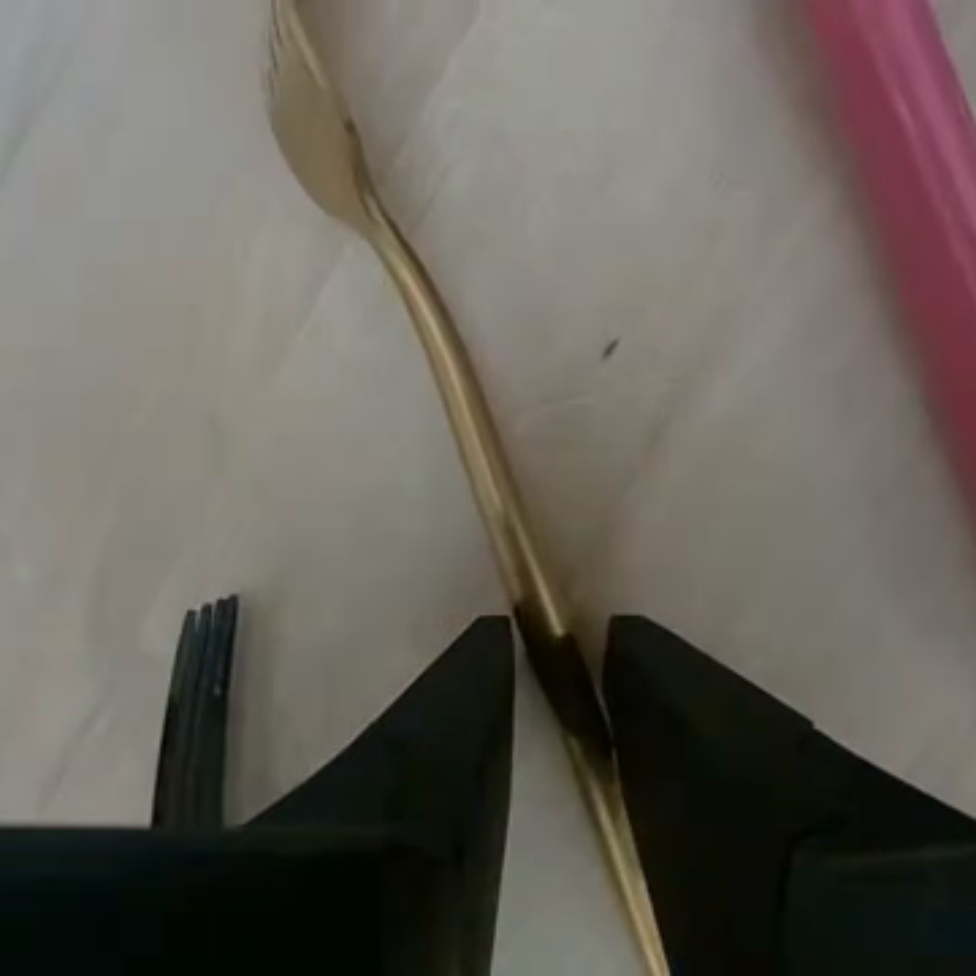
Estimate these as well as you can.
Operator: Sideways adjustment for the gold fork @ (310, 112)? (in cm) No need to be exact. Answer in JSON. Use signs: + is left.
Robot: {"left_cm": 3}
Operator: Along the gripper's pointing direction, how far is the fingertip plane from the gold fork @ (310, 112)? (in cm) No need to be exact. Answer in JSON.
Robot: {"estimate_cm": 2}
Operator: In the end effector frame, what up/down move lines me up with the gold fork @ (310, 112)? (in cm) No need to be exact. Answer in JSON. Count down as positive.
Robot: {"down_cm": -6}
